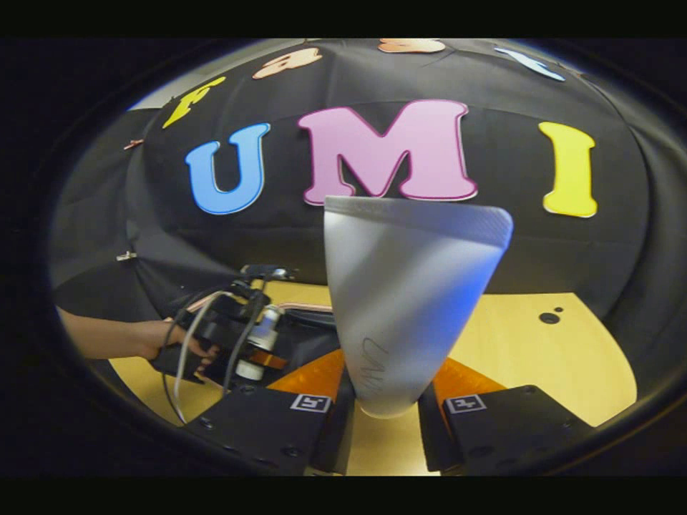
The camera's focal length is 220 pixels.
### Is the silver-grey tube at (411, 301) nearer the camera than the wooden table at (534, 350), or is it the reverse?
silver-grey tube

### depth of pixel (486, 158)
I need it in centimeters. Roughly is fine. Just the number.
32

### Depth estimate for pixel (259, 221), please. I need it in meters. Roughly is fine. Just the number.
0.60

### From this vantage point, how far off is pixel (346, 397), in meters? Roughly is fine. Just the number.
0.08

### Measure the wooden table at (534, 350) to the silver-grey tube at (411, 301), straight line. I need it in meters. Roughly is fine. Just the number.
0.44

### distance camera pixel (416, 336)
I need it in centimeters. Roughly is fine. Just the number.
6

